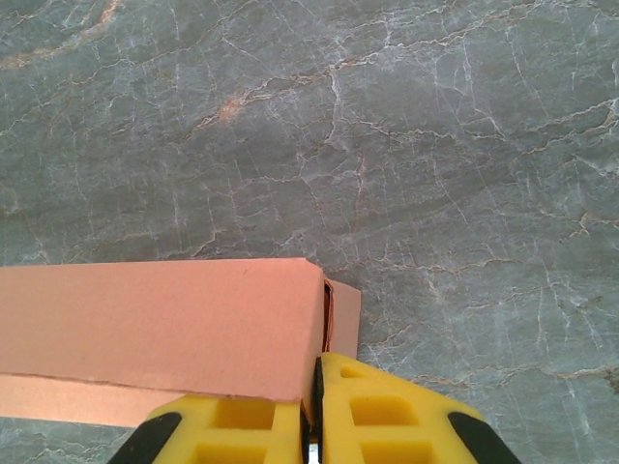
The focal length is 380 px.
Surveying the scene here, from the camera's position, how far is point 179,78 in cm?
22.9

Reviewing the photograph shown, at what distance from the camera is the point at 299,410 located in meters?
0.065

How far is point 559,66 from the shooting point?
0.188m

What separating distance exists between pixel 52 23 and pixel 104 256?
165mm

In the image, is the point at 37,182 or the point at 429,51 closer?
the point at 429,51

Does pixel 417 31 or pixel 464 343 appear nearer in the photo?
pixel 464 343

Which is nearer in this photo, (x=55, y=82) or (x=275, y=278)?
(x=275, y=278)

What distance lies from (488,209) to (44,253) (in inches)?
10.28

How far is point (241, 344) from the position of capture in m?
0.078

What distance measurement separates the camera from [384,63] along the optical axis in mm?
205

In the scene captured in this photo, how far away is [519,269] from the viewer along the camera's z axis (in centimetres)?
18.1

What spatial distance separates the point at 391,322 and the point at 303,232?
6.5 centimetres

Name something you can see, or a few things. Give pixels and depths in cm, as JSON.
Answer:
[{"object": "box", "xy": [165, 325], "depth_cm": 8.7}]

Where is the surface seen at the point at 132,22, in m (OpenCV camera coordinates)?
(-0.115, -0.132, 0.240)

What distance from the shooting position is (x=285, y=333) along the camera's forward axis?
78 millimetres

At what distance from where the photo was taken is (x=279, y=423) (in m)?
0.061

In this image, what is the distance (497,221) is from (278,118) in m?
0.129

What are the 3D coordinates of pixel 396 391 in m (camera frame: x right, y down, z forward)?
(0.015, 0.030, 0.070)
